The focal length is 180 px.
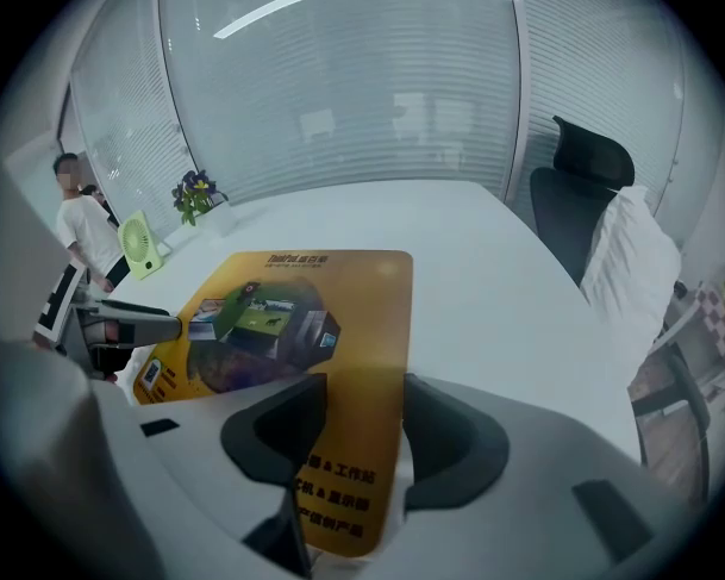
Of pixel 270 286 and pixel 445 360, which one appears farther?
pixel 270 286

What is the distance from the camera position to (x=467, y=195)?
1.006ft

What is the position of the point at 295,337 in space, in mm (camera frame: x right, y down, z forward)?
(-54, 38, 138)

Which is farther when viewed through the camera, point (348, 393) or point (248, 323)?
point (248, 323)

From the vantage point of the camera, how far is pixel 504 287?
14.6 centimetres

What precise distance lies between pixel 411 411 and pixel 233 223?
0.470 meters

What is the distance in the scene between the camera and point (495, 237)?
0.659 feet

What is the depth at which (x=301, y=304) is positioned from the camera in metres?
0.162

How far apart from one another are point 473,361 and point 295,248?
238 millimetres

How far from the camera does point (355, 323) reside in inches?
5.58

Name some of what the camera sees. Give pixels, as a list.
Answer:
- person (79, 219)

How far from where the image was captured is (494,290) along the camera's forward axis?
5.75 inches

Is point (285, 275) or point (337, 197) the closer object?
point (285, 275)

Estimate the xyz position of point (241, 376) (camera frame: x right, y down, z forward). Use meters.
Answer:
(-0.094, 0.068, 0.117)

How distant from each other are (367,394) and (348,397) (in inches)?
0.48

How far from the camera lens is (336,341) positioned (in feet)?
0.436

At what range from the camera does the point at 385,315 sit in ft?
0.471

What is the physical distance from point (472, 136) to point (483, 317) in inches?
20.32
